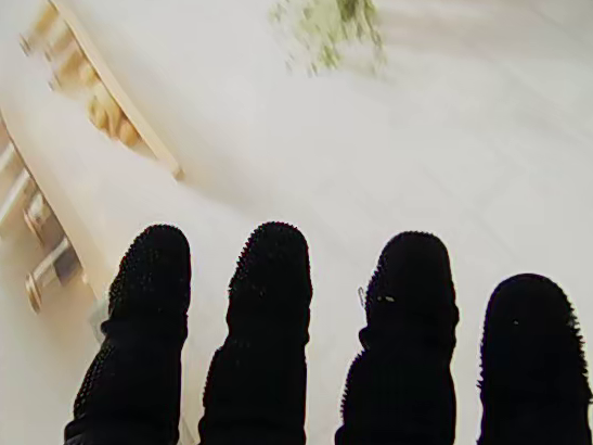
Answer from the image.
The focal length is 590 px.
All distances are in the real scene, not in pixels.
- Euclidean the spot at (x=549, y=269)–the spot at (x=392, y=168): 17 centimeters
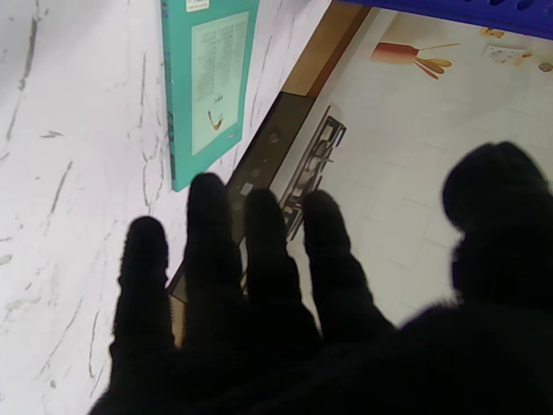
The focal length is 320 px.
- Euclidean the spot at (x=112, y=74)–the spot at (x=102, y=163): 7 centimeters
